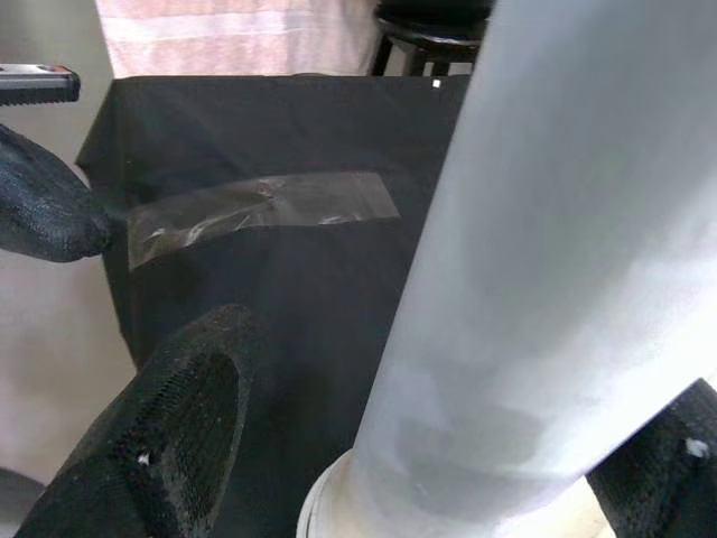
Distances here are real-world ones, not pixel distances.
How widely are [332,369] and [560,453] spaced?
0.628 feet

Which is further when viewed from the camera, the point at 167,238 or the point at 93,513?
the point at 167,238

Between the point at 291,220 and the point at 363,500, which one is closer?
the point at 363,500

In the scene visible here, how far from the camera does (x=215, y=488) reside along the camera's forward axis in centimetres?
7.4

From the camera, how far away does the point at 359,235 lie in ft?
1.085

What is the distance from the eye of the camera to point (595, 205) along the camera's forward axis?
4.3cm

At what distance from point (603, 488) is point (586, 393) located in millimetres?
32

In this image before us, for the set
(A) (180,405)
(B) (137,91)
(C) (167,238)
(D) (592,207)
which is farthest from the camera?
(B) (137,91)

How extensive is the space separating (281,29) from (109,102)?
19.18 inches

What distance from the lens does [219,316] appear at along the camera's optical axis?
3.55 inches

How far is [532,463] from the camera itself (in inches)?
2.46

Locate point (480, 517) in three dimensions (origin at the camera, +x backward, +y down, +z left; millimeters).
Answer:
(-72, 40, -19)

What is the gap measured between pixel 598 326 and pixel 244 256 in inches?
10.48

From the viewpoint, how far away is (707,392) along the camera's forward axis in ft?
0.219

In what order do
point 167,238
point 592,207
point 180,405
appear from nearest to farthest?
point 592,207, point 180,405, point 167,238

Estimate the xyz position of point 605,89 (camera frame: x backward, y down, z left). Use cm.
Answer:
(-4.1, -1.6, -2.3)

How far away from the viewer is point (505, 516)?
0.238 feet

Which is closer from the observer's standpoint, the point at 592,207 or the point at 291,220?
the point at 592,207

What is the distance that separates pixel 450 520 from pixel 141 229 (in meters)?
0.277

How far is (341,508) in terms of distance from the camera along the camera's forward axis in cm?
9.6

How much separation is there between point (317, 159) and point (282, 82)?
6.05 inches

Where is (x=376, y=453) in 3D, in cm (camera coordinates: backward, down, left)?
(-7.5, 3.2, -0.3)

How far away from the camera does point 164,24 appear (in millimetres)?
712
